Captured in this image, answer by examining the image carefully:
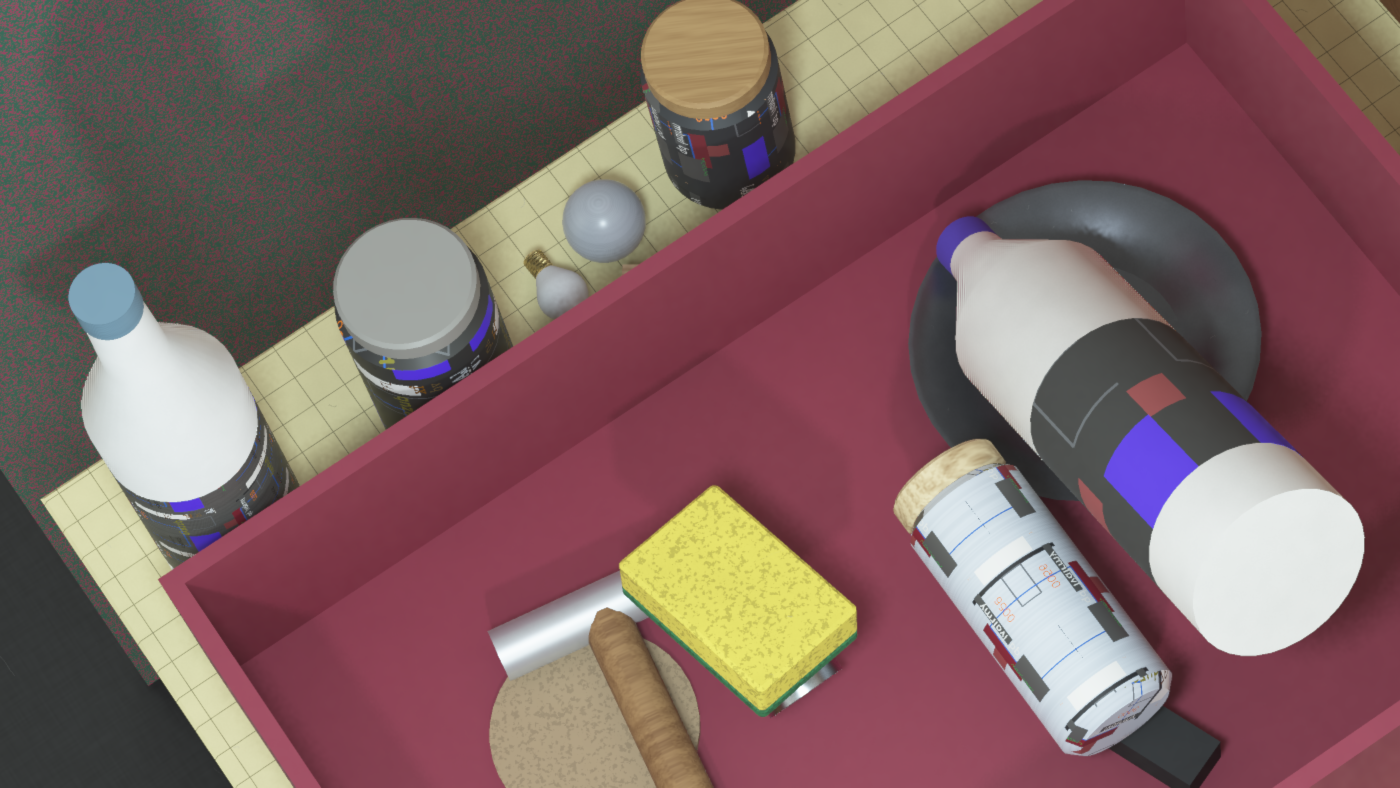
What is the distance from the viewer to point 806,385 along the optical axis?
7.314ft

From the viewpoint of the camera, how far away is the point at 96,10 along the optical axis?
235.4 cm

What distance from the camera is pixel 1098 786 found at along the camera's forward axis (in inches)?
83.73

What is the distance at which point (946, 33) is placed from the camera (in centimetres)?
230.3

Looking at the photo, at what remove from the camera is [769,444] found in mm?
2219

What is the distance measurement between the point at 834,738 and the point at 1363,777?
0.267m

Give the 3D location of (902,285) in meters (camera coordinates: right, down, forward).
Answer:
(0.103, -0.055, 2.245)

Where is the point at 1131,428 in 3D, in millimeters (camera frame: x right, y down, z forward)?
(197, 16, 2019)

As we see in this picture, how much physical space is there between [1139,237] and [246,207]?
618mm

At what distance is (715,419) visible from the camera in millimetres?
2228

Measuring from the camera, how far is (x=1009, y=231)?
223.2 centimetres

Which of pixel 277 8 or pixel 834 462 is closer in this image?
pixel 834 462

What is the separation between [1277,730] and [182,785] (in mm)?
1073

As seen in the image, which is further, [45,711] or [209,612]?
[45,711]

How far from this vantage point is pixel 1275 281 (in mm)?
2222

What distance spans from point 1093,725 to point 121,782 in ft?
3.626
